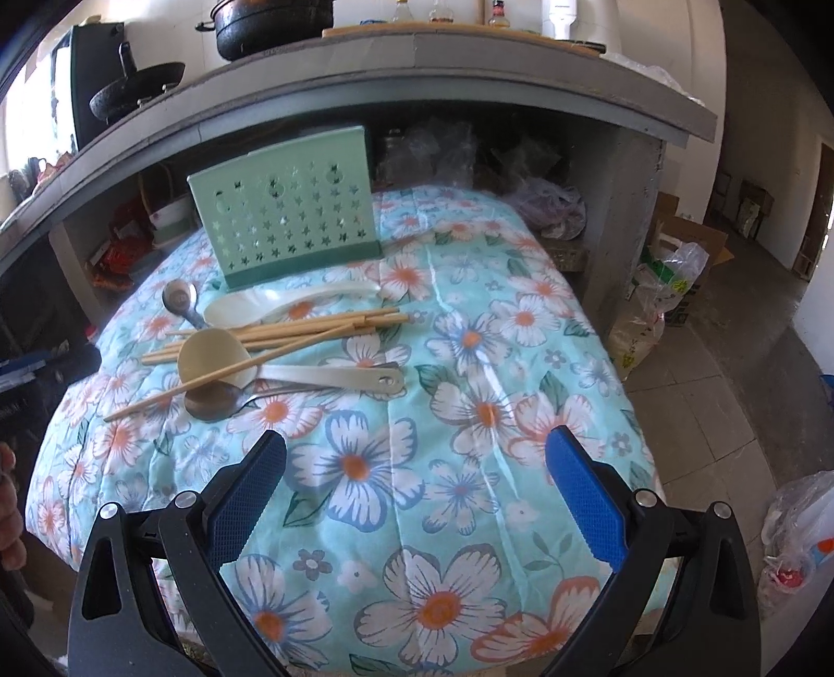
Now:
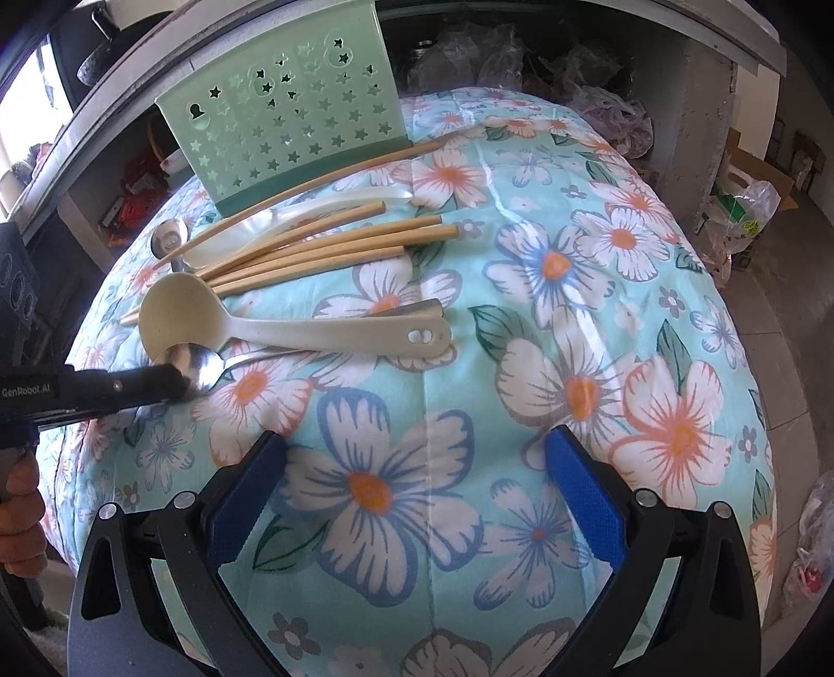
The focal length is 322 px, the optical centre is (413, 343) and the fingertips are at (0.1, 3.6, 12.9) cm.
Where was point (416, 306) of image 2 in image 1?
[383, 366]
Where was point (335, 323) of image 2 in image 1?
[333, 370]
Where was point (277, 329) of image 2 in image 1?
[293, 373]
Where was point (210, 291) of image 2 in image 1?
[239, 345]
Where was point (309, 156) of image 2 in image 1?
[304, 250]
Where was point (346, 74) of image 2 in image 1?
[338, 190]
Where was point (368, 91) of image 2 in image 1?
[352, 205]
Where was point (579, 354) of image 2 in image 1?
[485, 391]
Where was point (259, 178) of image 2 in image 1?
[263, 261]
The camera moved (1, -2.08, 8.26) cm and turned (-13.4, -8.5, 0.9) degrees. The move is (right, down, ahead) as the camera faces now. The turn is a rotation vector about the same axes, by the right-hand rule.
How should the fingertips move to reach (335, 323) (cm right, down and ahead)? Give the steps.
Match in image 1: (333, 370)
Lens distortion: small
Without the rotation = (333, 370) rotated by (13.4, 8.5, -0.9) degrees = (382, 295)
Shift in x = 382 - 335 = 47 px
Pixels from centre = 382 - 413 = -31 px
Depth = (focal length * move right - pixels from centre * move ahead) / shift = (322 * 1 - (-31) * 8.26) / 47 = (322 - (-256.06)) / 47 = 578.06 / 47 = 12.3 cm
Right of the camera = (x - centre x) * depth / focal length = (335 - 413) * 12.3 / 322 = -3.0 cm
Down from the camera = (y - centre y) * depth / focal length = (323 - 343) * 12.3 / 322 = -0.8 cm
From the fingertips = (right, down, depth) - fingertips = (-3.0, -0.8, 12.3) - (0.1, 3.6, 12.9) = (-3.1, -4.4, -0.6) cm
Is that point where the fingertips would close? no
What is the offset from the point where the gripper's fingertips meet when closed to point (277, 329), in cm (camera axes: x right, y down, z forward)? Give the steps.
Match in image 1: (293, 373)
Lens distortion: small
Without the rotation = (293, 373) rotated by (13.4, 8.5, -0.9) degrees = (345, 299)
Shift in x = 345 - 277 = 68 px
Pixels from centre = 345 - 413 = -68 px
Depth = (focal length * move right - pixels from centre * move ahead) / shift = (322 * 1 - (-68) * 8.26) / 68 = (322 - (-561.68)) / 68 = 883.68 / 68 = 13.0 cm
Right of the camera: about -5.9 cm
Down from the camera: about -0.6 cm
From the fingertips = (right, down, depth) - fingertips = (-5.9, -0.6, 13.0) - (0.1, 3.6, 12.9) = (-6.0, -4.2, 0.1) cm
Is that point where the fingertips would close? no
